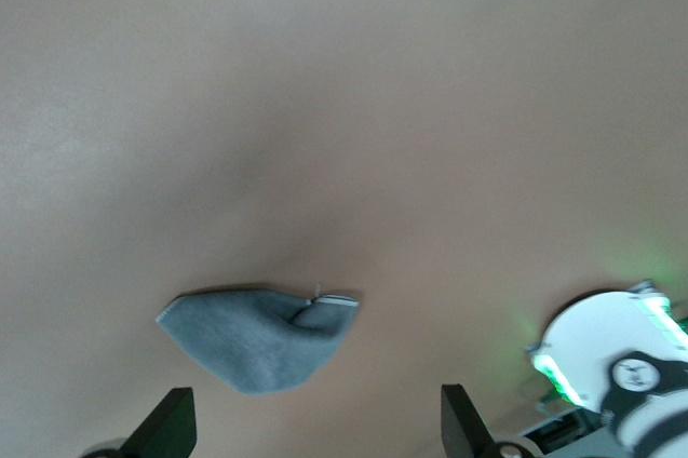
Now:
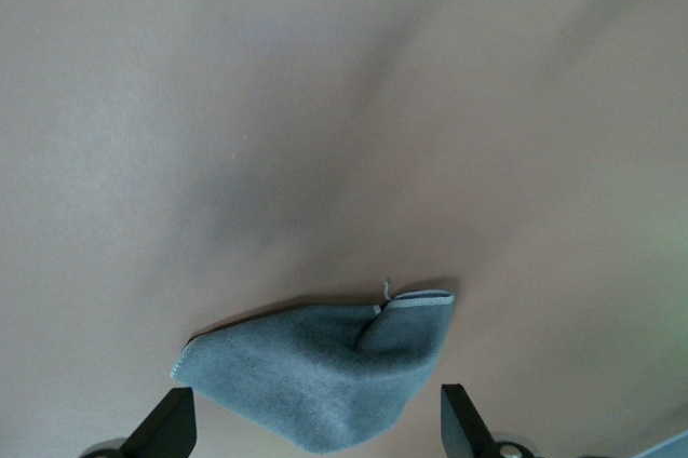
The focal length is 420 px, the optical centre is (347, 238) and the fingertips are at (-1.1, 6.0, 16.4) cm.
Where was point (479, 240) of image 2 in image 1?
[380, 270]
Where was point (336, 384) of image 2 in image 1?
[273, 343]
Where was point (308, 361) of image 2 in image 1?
[259, 323]
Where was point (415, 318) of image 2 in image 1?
[332, 311]
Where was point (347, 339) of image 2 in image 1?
[286, 316]
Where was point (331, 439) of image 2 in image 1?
[258, 384]
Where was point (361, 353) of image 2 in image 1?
[294, 325]
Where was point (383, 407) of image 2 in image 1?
[299, 368]
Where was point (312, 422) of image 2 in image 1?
[248, 371]
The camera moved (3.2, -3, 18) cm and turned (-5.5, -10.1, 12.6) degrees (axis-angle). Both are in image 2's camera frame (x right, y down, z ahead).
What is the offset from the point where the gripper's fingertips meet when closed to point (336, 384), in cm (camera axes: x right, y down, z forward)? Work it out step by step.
Same point in image 1: (273, 343)
Lens distortion: small
Without the rotation = (273, 343) rotated by (5.5, 10.1, -12.6) degrees = (367, 305)
Parallax in y = 305 - 384 = -79 px
Pixels from centre = 305 - 238 = 67 px
Depth = (focal length * move down - pixels from centre * move ahead) / parallax = (420 * (-3) - 67 * 18) / (-79) = (-1260 - 1206) / (-79) = -2466 / (-79) = 31.2 cm
Right of the camera = (x - centre x) * depth / focal length = (336 - 347) * 31.2 / 420 = -0.8 cm
Down from the camera = (y - centre y) * depth / focal length = (384 - 238) * 31.2 / 420 = 10.8 cm
From the fingertips = (right, down, depth) - fingertips = (-0.8, 10.8, 31.2) - (-1.1, 6.0, 16.4) = (0.3, 4.8, 14.8) cm
Between the fingers? no
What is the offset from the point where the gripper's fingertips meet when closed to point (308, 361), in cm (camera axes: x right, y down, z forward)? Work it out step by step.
Same point in image 1: (259, 323)
Lens distortion: small
Without the rotation = (259, 323) rotated by (5.5, 10.1, -12.6) degrees = (350, 289)
Parallax in y = 289 - 361 = -72 px
Pixels from centre = 289 - 238 = 51 px
Depth = (focal length * move down - pixels from centre * move ahead) / parallax = (420 * (-3) - 51 * 18) / (-72) = (-1260 - 918) / (-72) = -2178 / (-72) = 30.2 cm
Right of the camera = (x - centre x) * depth / focal length = (308 - 347) * 30.2 / 420 = -2.8 cm
Down from the camera = (y - centre y) * depth / focal length = (361 - 238) * 30.2 / 420 = 8.8 cm
From the fingertips = (right, down, depth) - fingertips = (-2.8, 8.8, 30.2) - (-1.1, 6.0, 16.4) = (-1.7, 2.8, 13.8) cm
Between the fingers? no
